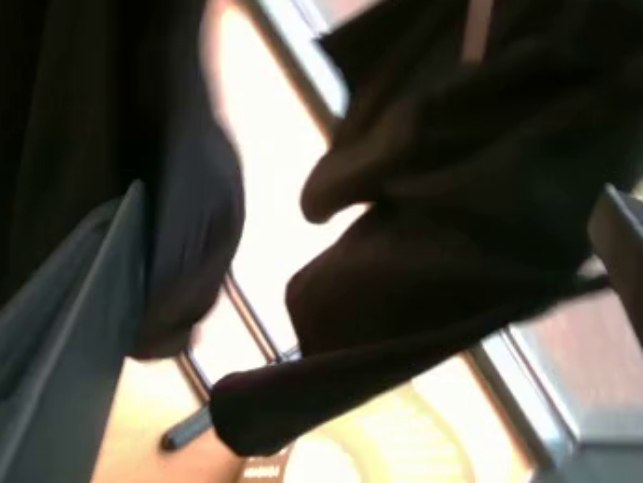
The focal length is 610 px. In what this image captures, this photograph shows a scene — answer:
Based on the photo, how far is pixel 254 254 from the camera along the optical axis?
1.308m

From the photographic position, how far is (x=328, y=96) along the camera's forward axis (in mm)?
1473

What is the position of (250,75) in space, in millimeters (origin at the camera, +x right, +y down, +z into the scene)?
(-165, -389, 1400)

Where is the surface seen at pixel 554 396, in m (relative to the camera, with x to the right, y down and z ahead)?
(0.571, 0.378, 1.467)

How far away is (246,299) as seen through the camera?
4.175 feet

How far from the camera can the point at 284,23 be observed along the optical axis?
4.737 feet

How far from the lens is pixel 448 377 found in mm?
1505

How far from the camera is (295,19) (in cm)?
145.5

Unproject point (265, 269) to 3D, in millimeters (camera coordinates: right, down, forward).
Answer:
(-121, 58, 1306)

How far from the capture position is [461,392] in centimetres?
150.9

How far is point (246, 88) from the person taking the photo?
1.388 m

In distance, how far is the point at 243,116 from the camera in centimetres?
137.6
